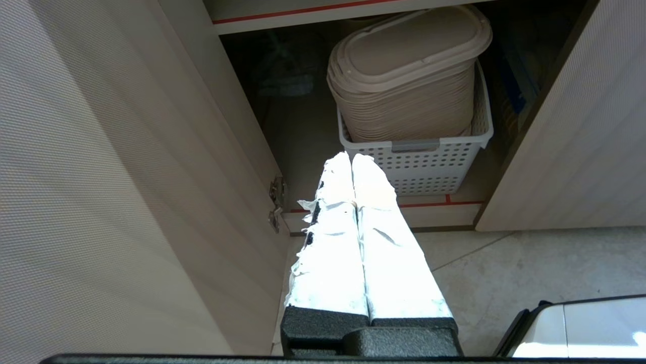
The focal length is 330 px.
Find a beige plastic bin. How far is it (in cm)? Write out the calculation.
Position in the image: (400, 67)
Edge pixels: (328, 82), (473, 69)
Apparent size = sqrt((473 - 328)**2 + (82 - 69)**2) = 146 px
Physical size ~ 22.8 cm
Depth = focal length * physical size / apparent size = 330 * 22.8 / 146 = 51.5 cm
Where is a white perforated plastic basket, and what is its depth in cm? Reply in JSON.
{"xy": [425, 166], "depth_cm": 62.4}
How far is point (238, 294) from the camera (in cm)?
49.3
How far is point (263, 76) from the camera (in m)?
0.98
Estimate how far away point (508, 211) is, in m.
0.61
